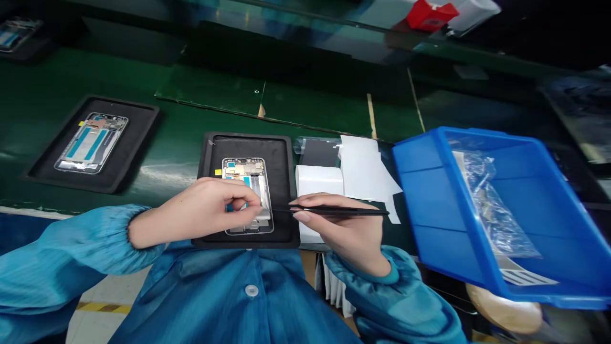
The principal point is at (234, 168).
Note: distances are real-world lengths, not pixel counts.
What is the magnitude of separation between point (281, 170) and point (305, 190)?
0.301 ft

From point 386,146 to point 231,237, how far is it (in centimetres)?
46.3

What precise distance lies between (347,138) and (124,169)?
49.3 cm

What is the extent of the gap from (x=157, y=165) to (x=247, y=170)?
7.26 inches

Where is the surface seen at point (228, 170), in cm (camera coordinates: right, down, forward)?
(-1.1, 0.4, 25.9)

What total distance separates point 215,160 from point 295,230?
19.5cm

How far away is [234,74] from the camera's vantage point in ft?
1.326

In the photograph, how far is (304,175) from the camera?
0.320m

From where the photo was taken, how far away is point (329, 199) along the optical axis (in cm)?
17.0

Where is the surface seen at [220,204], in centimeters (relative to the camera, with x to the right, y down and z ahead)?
(-1.4, 4.7, 14.9)

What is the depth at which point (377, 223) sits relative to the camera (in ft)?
0.542

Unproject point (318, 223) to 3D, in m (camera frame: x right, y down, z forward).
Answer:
(0.091, 0.079, 0.164)

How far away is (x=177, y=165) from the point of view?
31.2cm

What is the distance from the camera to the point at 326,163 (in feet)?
1.099

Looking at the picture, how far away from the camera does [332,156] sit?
334 millimetres

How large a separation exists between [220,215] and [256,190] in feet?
0.391

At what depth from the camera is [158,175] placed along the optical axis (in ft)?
0.980

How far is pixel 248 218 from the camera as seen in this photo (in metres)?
0.162
